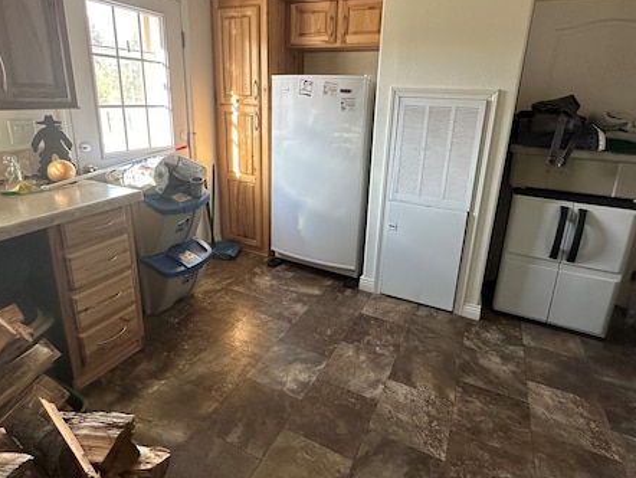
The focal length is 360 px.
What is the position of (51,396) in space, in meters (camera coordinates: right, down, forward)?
(-0.99, 0.57, 1.39)

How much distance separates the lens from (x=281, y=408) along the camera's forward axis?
1.74 metres

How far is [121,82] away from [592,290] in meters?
3.23

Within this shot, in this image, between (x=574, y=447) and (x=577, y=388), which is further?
(x=577, y=388)

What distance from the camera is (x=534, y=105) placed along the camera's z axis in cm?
211

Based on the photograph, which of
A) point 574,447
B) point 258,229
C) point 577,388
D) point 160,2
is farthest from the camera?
point 258,229

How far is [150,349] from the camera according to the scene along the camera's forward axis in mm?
2053

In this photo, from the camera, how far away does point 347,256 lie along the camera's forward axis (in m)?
2.76

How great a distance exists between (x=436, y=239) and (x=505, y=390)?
35.9 inches

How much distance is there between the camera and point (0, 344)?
1137 mm

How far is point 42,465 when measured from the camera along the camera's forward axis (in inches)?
35.4

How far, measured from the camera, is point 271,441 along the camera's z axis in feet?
5.21

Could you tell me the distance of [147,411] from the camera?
169cm

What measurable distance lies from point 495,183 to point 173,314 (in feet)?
7.12

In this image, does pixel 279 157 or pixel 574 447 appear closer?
pixel 574 447

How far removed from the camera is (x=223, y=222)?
132 inches

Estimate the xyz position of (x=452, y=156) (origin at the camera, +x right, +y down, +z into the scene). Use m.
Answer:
(0.83, -0.52, 2.17)

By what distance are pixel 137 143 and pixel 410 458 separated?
247 centimetres

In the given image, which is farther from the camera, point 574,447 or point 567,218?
point 567,218

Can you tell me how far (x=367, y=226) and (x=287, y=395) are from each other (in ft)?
4.15

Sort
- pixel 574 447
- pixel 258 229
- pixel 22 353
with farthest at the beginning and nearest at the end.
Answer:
pixel 258 229 → pixel 574 447 → pixel 22 353

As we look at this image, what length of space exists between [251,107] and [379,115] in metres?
1.12

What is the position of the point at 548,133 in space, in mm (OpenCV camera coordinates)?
(1351, -631, 2055)
